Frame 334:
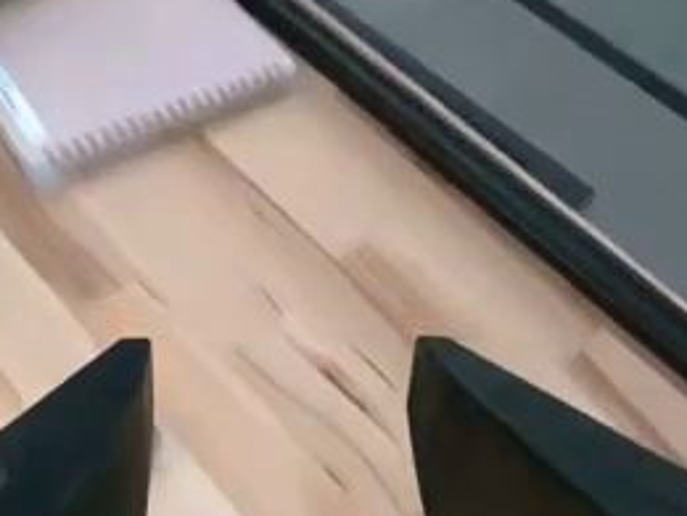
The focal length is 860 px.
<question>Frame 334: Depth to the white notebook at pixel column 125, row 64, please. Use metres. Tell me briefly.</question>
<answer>That's 0.509 m.</answer>
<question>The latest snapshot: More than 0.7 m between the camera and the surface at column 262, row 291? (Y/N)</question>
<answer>N</answer>
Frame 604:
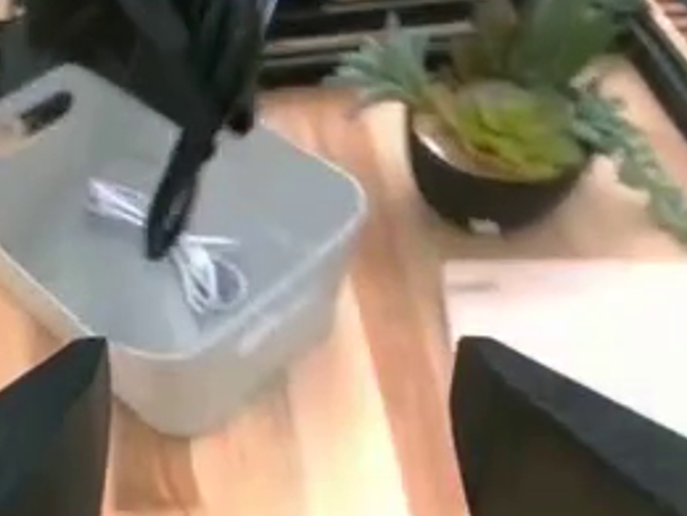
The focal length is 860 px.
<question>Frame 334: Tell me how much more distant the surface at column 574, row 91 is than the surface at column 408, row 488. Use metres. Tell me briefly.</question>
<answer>Around 1.661 m, I think.</answer>
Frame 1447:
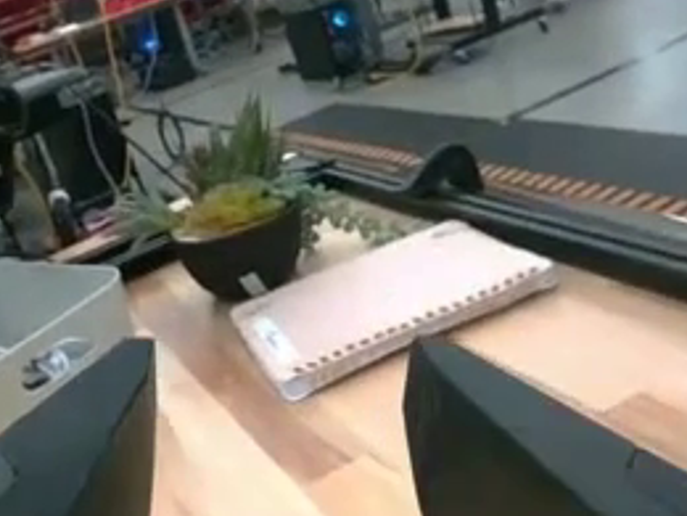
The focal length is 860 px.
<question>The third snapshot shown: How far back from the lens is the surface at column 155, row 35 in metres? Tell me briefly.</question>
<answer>Estimated at 5.283 m.</answer>
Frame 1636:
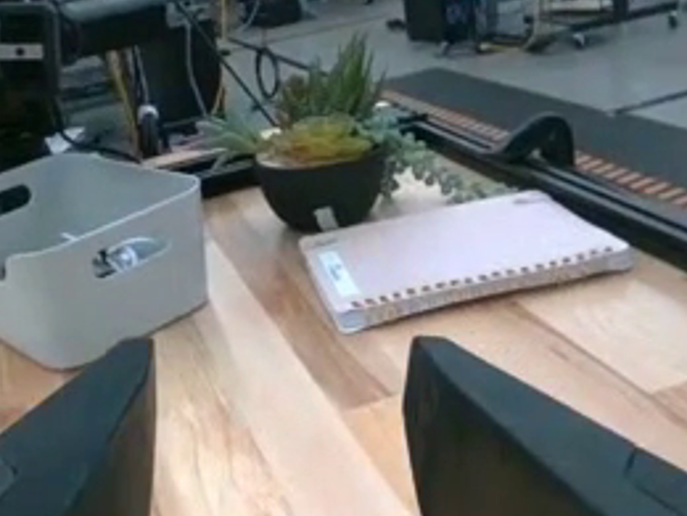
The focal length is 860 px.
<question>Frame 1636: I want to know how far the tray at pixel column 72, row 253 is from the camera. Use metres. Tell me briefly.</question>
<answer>It's about 0.482 m away.</answer>
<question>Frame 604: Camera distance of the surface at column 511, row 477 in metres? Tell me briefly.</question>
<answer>Close to 0.092 m.</answer>
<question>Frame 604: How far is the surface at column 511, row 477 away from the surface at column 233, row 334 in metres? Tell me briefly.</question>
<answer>0.302 m</answer>
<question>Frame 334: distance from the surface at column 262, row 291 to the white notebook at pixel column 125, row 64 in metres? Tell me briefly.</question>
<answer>About 0.173 m.</answer>
